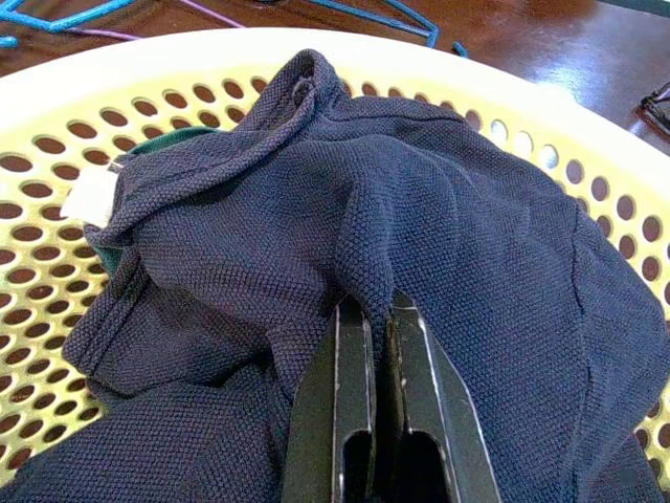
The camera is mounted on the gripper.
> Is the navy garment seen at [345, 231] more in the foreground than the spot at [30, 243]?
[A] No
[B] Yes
B
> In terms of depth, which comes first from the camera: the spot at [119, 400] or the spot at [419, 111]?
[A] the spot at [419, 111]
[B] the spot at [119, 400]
B
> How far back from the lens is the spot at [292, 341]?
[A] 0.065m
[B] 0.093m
B
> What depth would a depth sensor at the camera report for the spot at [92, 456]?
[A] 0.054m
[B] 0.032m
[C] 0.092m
C
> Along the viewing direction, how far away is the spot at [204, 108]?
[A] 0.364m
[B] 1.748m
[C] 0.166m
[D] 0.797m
C
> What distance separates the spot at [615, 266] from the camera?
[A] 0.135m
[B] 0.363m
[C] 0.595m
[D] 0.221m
A
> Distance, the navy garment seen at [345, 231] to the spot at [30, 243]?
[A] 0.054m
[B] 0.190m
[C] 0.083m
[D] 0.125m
D
